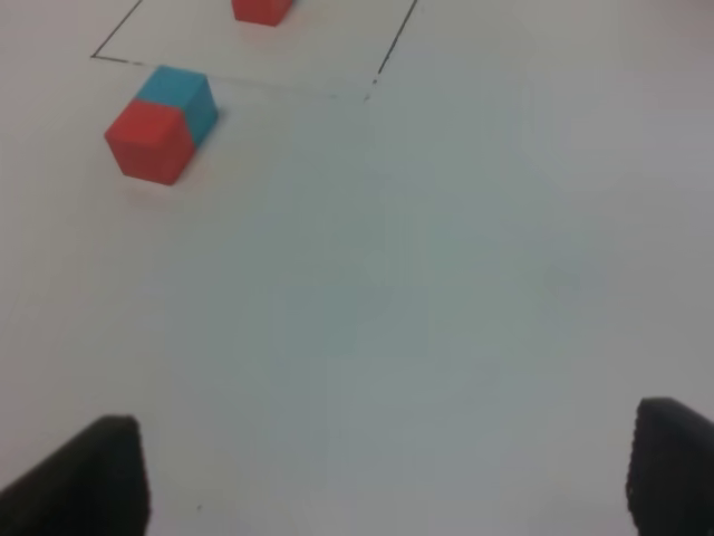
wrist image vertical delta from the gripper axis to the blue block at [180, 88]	1 millimetre up.
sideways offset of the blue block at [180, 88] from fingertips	123 millimetres left.
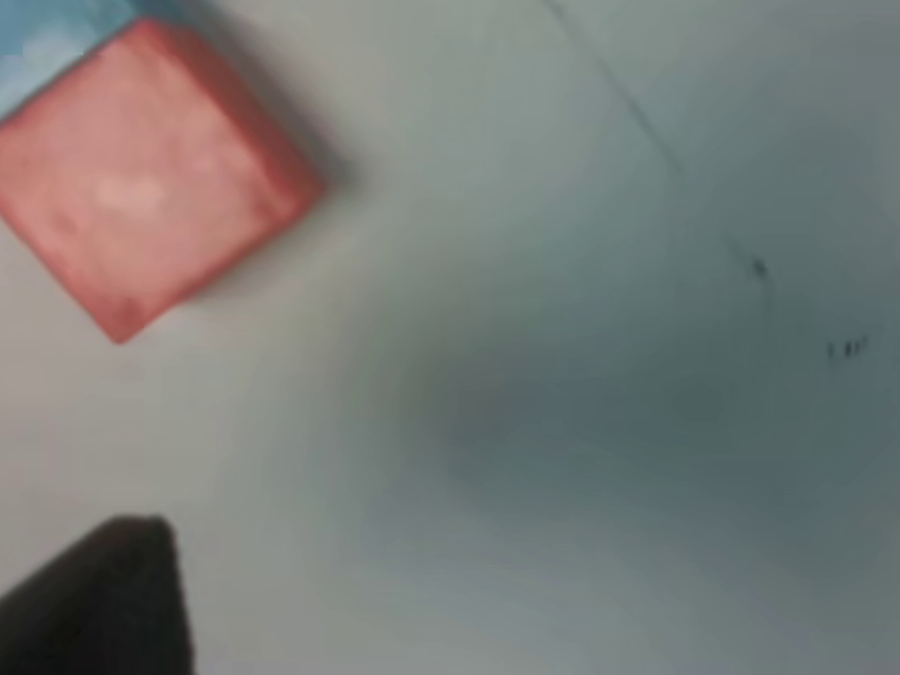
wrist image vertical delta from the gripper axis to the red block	13 millimetres up.
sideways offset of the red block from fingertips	72 millimetres left.
